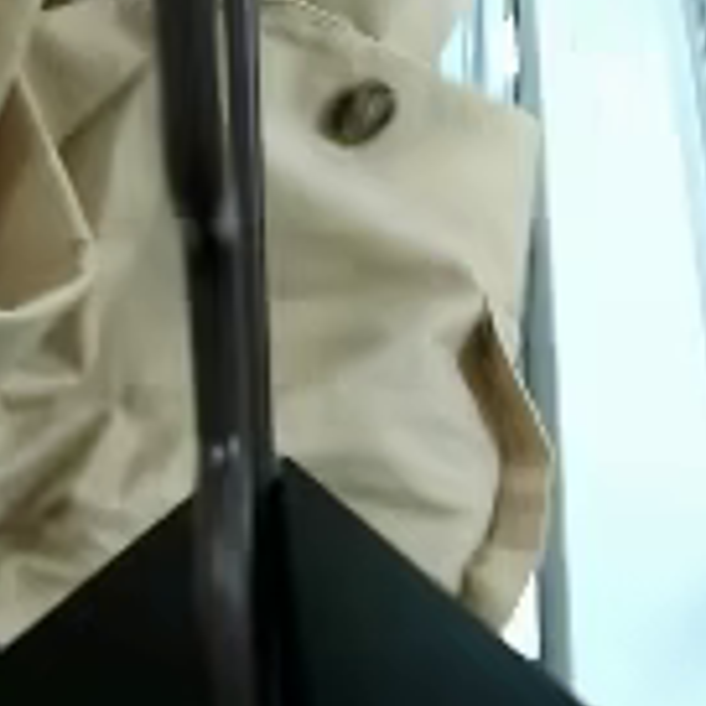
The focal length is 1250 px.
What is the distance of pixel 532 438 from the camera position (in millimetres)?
234

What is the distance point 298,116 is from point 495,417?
0.07m

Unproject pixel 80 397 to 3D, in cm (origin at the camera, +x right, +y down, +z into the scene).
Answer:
(-4.7, 0.8, 21.1)

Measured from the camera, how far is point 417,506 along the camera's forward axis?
21.7 cm

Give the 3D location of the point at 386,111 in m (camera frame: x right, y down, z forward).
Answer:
(0.007, -0.047, 0.243)

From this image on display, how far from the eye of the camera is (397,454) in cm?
21.8

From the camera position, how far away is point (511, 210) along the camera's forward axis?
0.26 meters

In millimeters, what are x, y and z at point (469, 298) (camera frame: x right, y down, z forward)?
(21, -10, 234)

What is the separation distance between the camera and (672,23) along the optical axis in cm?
52.3

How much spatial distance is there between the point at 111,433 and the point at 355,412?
0.139ft

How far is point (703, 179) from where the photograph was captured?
0.49 metres

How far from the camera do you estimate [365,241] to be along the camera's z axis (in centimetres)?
22.6

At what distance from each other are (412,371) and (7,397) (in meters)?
0.07

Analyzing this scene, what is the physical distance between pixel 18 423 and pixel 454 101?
4.40 inches

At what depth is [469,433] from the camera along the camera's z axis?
22.6cm

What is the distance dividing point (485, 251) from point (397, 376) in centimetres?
3.8

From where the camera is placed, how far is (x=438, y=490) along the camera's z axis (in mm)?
219

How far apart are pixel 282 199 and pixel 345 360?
31 millimetres
